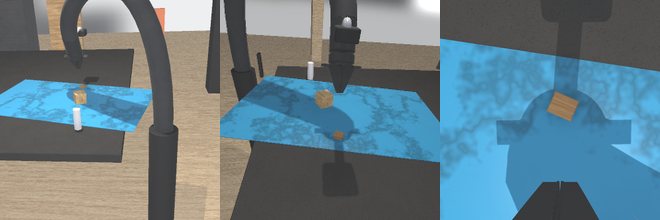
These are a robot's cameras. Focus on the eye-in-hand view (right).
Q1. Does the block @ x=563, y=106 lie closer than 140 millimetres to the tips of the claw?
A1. yes

